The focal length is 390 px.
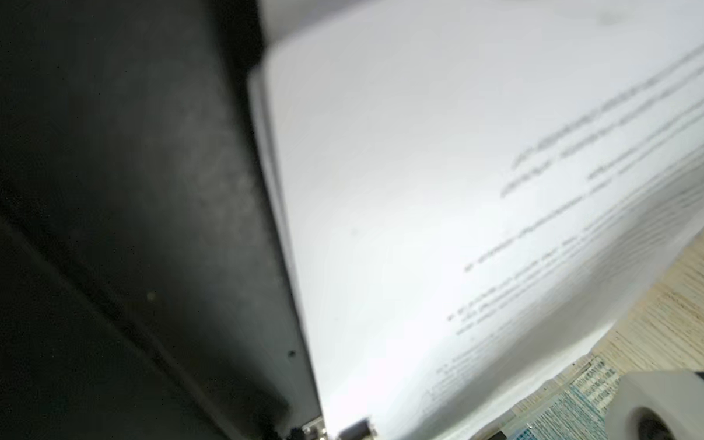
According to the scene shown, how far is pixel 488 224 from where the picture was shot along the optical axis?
0.081m

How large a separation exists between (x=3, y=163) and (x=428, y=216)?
5.9 cm

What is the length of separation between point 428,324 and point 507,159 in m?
0.047

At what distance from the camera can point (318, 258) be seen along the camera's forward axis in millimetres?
64

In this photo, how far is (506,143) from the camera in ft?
0.223

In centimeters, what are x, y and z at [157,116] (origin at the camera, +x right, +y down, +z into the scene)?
(-2.1, -1.0, 3.9)

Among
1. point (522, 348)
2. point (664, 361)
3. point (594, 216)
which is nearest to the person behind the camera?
point (594, 216)

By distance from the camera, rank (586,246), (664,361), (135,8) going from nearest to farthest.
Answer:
1. (135,8)
2. (586,246)
3. (664,361)

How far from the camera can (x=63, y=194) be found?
0.124 ft

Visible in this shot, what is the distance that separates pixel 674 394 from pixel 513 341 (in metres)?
0.049

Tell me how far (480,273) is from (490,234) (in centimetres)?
1.4

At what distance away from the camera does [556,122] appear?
0.072 metres

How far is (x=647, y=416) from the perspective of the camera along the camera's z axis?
162mm

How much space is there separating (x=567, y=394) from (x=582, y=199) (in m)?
0.660

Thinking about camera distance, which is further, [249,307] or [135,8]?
[249,307]

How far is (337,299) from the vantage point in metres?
0.074

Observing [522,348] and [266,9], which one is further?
[522,348]

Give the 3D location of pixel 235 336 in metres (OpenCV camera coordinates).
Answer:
(-0.021, 0.019, 0.066)

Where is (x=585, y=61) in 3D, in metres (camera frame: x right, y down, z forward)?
(0.035, -0.023, 0.067)

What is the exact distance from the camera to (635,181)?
115 mm

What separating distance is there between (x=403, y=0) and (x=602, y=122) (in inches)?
2.12

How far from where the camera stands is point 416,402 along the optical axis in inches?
5.83

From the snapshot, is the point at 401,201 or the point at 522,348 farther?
the point at 522,348
